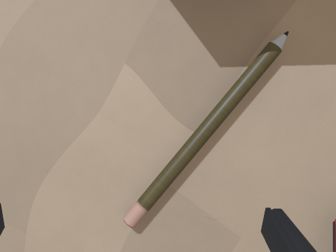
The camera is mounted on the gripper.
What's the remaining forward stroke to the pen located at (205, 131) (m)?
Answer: 0.053m
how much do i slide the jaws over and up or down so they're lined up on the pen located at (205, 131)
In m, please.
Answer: 0.037m to the right, then 0.013m up
